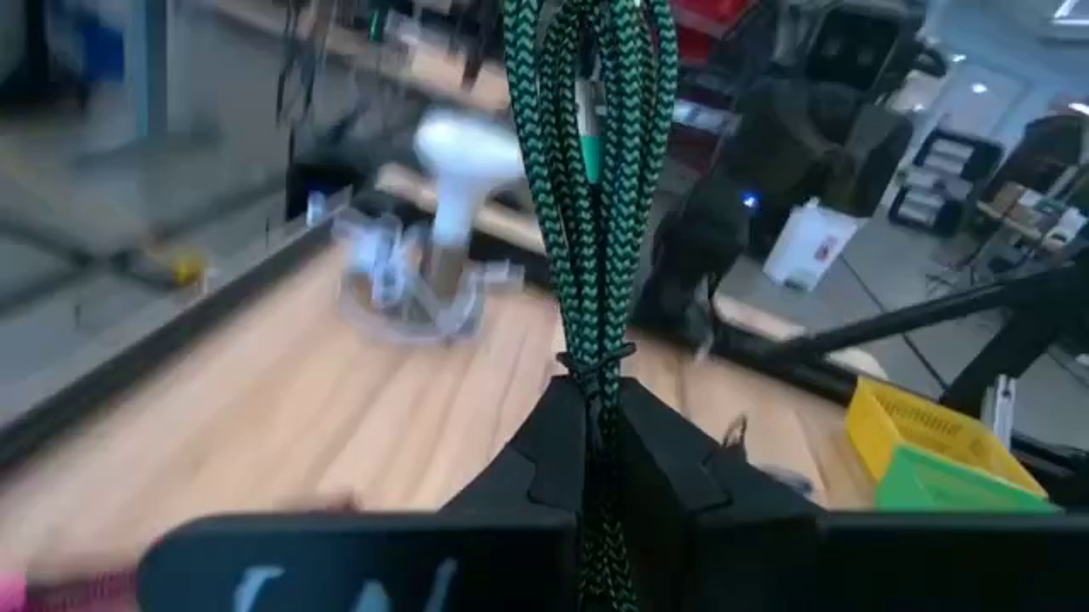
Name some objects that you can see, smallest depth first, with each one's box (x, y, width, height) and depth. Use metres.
1. green box: [876, 445, 184, 68], 0.457 m
2. white cable: [334, 214, 188, 131], 0.487 m
3. yellow plastic basket: [846, 377, 209, 135], 0.497 m

